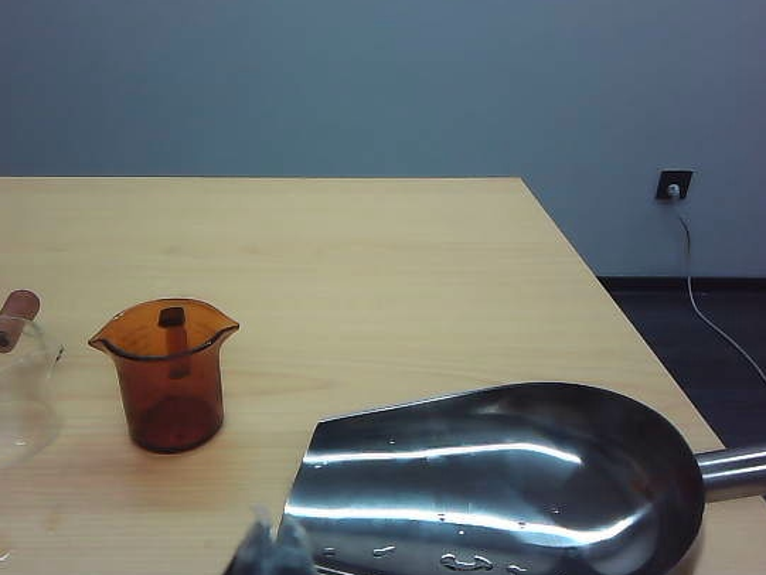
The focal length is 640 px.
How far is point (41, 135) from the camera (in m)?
1.685
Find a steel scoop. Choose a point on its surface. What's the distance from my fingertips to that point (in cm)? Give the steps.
Where the fingertips would meet: at (276, 536), depth ≈ 9.6 cm
Steel scoop: at (499, 493), depth ≈ 27.8 cm
Forward = object depth − fingertip depth = 27.8 − 9.6 = 18.2 cm
Right of the fingertips ≈ 7.9 cm
Down from the fingertips ≈ 5.3 cm
Total distance = √(forward² + right² + down²) = √(18.2² + 7.9² + 5.3²) = 20.5 cm
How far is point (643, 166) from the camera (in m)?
1.849
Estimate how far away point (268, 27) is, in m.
1.594
